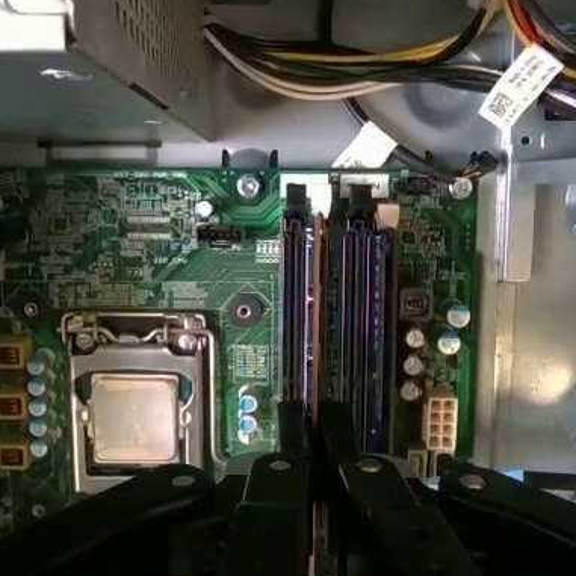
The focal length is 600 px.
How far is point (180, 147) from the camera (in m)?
0.21
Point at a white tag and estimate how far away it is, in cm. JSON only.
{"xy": [534, 67], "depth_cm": 17.2}
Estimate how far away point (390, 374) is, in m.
0.20
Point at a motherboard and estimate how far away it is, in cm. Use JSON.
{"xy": [17, 339], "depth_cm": 20.6}
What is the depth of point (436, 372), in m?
0.21
